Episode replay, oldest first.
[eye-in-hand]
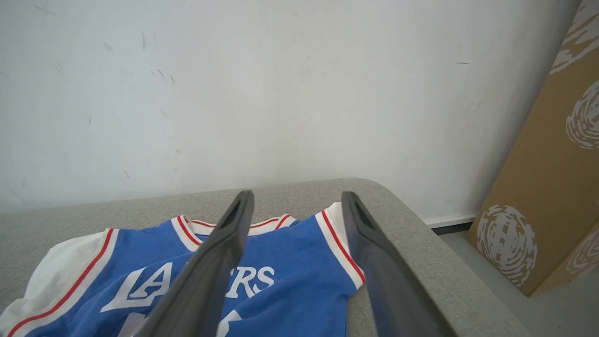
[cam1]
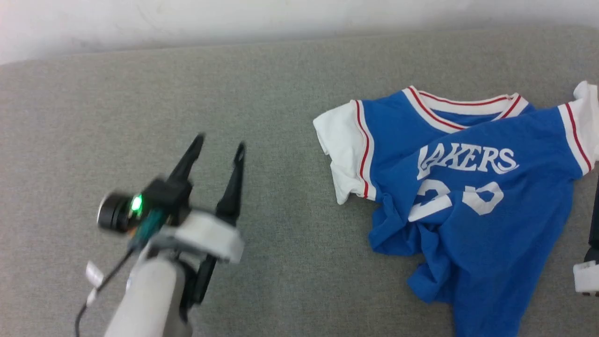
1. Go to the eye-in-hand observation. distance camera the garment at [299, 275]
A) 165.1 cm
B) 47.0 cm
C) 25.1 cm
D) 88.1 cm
C)
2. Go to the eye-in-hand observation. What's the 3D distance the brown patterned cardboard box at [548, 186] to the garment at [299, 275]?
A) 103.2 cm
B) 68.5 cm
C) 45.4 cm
B)
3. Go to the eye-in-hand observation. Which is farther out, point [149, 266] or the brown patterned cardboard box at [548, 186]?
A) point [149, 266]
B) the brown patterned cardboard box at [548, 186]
B)
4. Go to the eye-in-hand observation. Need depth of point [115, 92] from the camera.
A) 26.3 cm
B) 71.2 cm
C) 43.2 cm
C)
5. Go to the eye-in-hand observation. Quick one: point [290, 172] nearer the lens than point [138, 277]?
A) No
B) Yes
A)
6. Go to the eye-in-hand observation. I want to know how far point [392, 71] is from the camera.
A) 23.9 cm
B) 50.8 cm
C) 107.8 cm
B)
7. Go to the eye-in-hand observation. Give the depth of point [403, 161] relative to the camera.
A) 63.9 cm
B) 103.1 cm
A)
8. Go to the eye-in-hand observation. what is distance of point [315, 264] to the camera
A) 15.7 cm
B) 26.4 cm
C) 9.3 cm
B)
